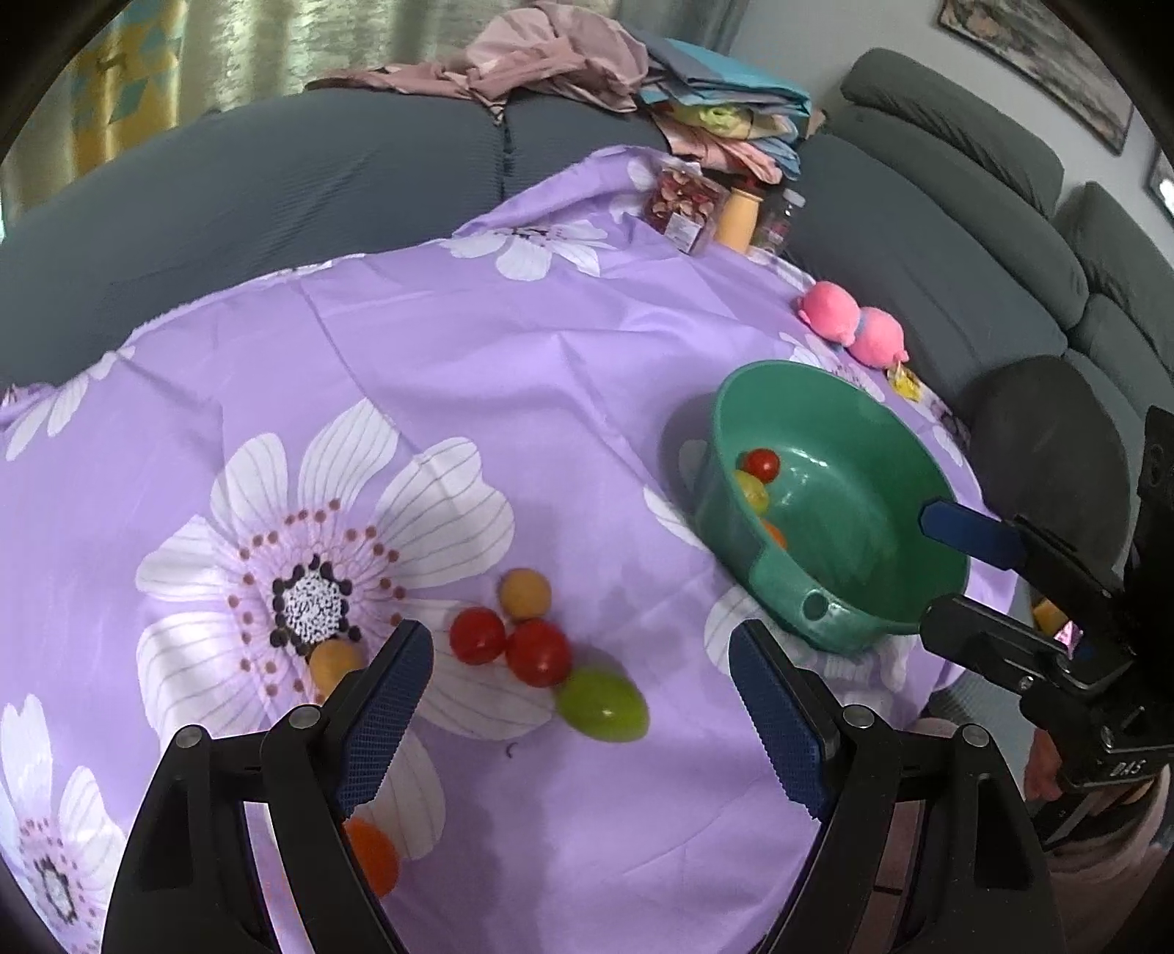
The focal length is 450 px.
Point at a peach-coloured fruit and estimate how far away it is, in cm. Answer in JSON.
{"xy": [523, 594], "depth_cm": 21.4}
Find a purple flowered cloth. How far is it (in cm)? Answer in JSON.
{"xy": [558, 383], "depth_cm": 32.3}
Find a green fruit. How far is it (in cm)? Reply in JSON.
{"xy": [603, 706], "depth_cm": 18.1}
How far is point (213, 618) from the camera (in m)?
0.159
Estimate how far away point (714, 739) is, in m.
0.193
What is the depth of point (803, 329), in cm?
54.5
